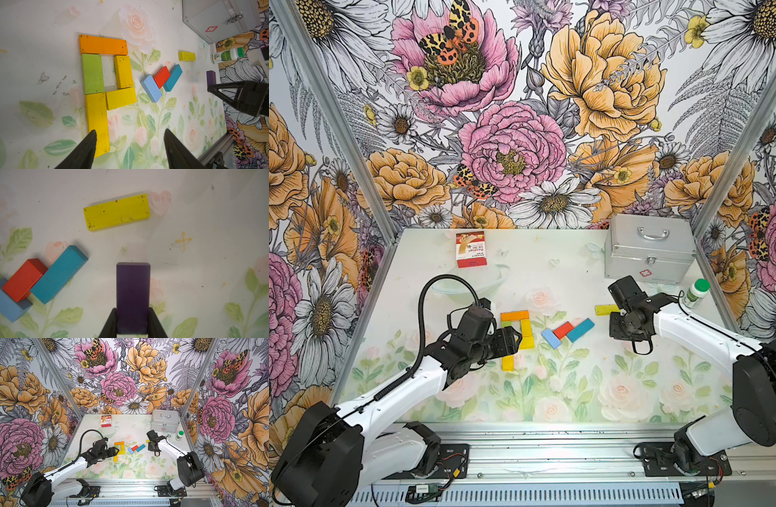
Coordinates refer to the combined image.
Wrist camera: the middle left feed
For this photo, is the loose yellow block @ (117, 212) or the purple block @ (133, 296) closer to the camera?
Answer:
the purple block
Give me the longest visible dimension of the loose yellow block @ (117, 212). I need it in centimetres.
Answer:
approximately 8.8 cm
